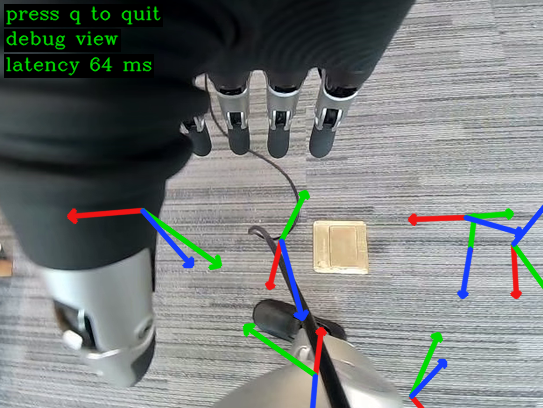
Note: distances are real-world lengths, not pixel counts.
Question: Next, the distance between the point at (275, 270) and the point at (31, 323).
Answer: 58.6cm

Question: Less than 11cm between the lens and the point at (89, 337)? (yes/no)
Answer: yes

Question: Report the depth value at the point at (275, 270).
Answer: 57.6cm

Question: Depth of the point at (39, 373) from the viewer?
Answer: 57.0cm

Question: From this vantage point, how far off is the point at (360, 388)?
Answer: 22.3cm

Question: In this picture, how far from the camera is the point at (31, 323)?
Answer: 60.1cm

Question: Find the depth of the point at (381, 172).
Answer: 61.4cm

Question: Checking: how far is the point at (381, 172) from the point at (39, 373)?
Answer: 87.8cm

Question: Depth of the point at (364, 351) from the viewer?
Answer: 54.0cm

